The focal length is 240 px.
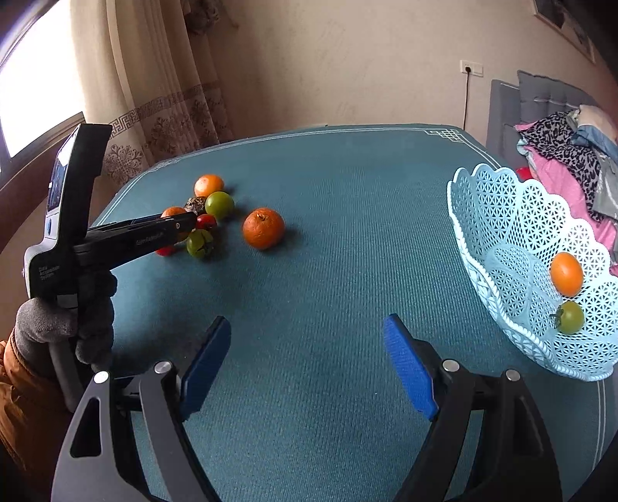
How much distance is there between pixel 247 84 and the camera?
1088mm

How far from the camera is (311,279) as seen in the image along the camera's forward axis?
7.56 inches

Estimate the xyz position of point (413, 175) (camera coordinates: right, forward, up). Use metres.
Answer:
(0.140, 0.276, 0.104)

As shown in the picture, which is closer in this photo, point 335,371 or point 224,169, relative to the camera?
point 335,371

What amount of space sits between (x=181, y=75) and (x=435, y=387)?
3.974ft

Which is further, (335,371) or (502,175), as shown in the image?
(502,175)

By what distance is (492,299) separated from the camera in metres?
0.090

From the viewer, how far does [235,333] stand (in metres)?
0.167

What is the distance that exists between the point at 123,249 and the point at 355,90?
4.614 ft

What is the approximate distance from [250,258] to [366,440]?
178 mm

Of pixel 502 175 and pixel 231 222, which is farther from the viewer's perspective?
pixel 231 222

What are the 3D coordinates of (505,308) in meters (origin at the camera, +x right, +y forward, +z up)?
(0.151, 0.131, -0.040)

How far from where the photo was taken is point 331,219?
238 mm

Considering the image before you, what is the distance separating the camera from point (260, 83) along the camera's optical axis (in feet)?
3.570

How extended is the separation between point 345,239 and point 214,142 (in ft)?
3.522

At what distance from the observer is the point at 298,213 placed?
0.831ft

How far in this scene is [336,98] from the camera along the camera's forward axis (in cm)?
114.4

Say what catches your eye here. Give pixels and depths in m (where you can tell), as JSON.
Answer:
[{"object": "orange tomato", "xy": [567, 273]}, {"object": "light blue lattice basket", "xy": [502, 216], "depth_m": 0.178}, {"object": "small green tomato", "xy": [200, 243], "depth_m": 0.213}]
